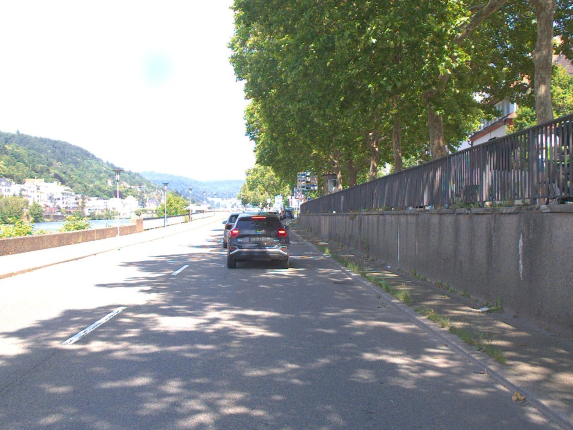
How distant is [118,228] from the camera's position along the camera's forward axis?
43.2 meters

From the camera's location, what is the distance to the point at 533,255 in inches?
331

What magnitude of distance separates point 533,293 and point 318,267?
434 inches

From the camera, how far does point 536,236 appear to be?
27.2ft

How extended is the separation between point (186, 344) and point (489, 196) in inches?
218

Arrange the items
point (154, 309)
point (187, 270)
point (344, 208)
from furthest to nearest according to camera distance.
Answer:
point (344, 208) > point (187, 270) > point (154, 309)

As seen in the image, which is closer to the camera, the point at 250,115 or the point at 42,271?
the point at 42,271

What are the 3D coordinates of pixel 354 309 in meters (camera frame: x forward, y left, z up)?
(10.78, -1.12, -1.49)

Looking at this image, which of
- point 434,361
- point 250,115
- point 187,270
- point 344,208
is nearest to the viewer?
point 434,361

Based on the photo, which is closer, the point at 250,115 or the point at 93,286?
the point at 93,286

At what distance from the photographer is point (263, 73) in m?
32.2

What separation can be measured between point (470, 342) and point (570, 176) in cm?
226

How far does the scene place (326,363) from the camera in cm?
683

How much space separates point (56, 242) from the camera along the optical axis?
100 ft

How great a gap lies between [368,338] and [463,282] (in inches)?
148

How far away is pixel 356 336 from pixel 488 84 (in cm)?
2649

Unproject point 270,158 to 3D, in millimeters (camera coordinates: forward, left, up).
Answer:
(62646, 1515, 5160)

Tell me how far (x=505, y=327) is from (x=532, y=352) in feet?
4.95

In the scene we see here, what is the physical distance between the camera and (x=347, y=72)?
21.0 meters

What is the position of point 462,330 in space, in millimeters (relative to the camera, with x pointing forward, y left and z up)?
(7576, -2036, -1271)

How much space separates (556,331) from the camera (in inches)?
302

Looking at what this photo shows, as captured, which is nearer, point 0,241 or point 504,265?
point 504,265

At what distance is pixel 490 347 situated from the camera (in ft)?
22.6
